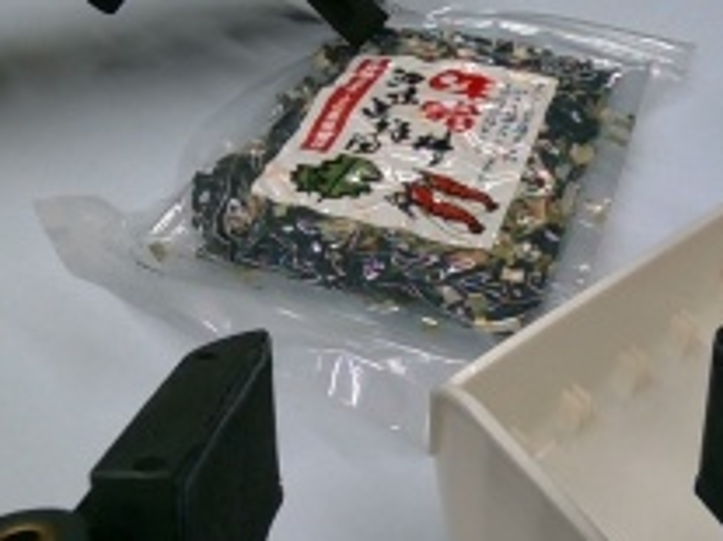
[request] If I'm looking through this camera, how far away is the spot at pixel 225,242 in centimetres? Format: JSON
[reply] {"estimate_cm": 30}
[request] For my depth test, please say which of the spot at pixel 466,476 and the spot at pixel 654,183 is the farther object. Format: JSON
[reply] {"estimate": "spot at pixel 654,183"}
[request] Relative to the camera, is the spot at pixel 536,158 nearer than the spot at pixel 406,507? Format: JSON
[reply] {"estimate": false}
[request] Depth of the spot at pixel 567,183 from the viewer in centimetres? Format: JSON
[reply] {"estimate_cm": 30}
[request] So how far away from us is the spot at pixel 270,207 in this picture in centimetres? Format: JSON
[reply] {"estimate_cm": 30}
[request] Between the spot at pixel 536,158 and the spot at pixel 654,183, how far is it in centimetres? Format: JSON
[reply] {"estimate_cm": 5}
